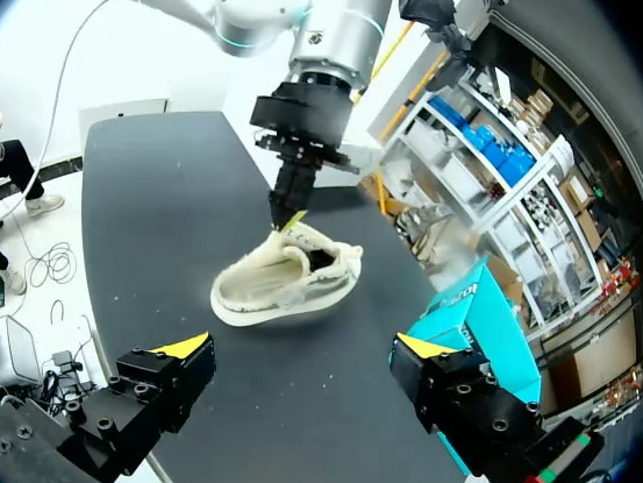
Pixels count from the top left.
I'd like to know which is nearer the camera: the surface at (450, 183) or the surface at (295, 109).
1) the surface at (450, 183)
2) the surface at (295, 109)

2) the surface at (295, 109)

Which object, the surface at (223, 284) or the surface at (447, 177), has more distance to the camera?
1) the surface at (447, 177)
2) the surface at (223, 284)

1) the surface at (447, 177)

i need the depth for the surface at (345, 411)
1) 19.6 cm
2) 29.8 cm

2) 29.8 cm

what depth is the surface at (163, 359) at
1) 14.9 cm
2) 9.9 cm
3) 6.6 cm

3) 6.6 cm

Give the depth of the surface at (495, 212) relative to the camera.
1) 169.8 cm
2) 302.3 cm

1) 169.8 cm

what is distance between the surface at (495, 212) and the surface at (163, 359)
1) 475.2 cm
2) 226.5 cm
3) 108.0 cm
4) 51.5 cm

2) 226.5 cm

